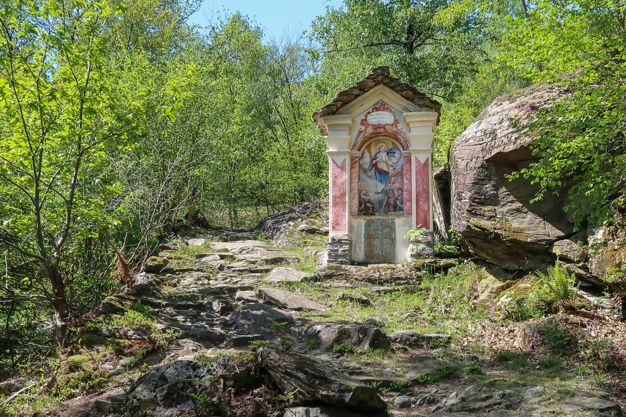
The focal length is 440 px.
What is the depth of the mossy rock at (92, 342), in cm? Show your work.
Opposite edges: (78, 344), (103, 336)
Physical span ≈ 32.0 cm
Apparent span = √((103 - 78)² + (344 - 336)²) = 26 px
Distance = focal length × physical span / apparent span = 440 × 32.0 / 26 = 541.5 cm
